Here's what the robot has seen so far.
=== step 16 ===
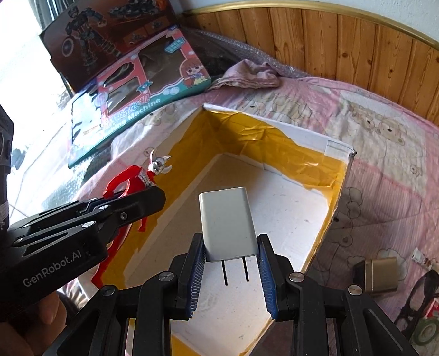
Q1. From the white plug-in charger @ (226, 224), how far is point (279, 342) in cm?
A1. Roughly 21cm.

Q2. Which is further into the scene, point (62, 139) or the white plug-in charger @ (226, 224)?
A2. Point (62, 139).

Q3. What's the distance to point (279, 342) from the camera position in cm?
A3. Roughly 18cm.

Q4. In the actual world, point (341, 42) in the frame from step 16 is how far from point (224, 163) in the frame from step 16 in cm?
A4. Roughly 41cm.

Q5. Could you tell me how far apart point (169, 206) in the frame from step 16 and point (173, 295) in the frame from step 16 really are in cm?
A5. Roughly 26cm.

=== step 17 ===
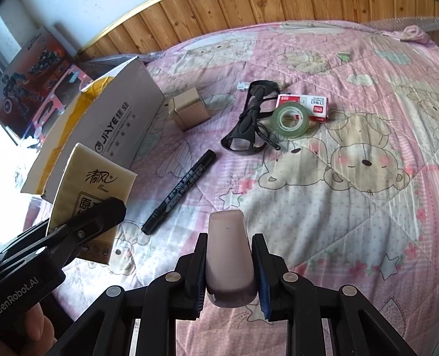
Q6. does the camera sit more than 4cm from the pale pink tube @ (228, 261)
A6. Yes.

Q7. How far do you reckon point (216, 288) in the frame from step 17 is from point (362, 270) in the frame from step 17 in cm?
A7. Roughly 14cm.

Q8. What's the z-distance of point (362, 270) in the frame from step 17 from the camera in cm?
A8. Roughly 13cm.

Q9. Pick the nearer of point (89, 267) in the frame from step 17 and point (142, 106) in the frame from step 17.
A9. Point (89, 267) in the frame from step 17.

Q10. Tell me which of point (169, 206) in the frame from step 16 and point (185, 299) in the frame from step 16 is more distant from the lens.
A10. Point (169, 206) in the frame from step 16.

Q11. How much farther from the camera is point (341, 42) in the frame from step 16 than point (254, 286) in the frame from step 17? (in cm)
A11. 24cm.

